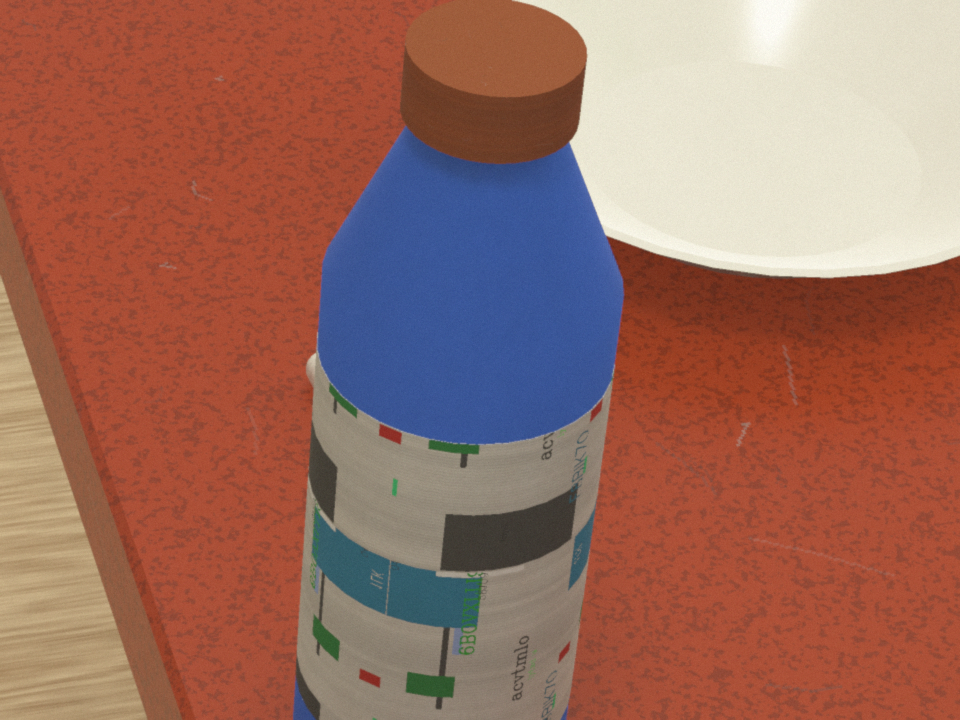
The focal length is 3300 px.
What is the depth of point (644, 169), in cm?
78.7
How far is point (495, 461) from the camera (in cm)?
56.2
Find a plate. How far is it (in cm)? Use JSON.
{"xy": [773, 131], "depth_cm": 80.4}
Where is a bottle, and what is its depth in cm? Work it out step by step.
Location: (461, 390)
Endpoints: (316, 353), (613, 375)
Size in pixels = sqrt((613 - 316)**2 + (375 - 353)**2) = 298 px
Real size ~ 5.2 cm
Depth = focal length * real size / size in pixels = 3300 * 5.2 / 298 = 57.6 cm
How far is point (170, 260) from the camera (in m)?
0.749
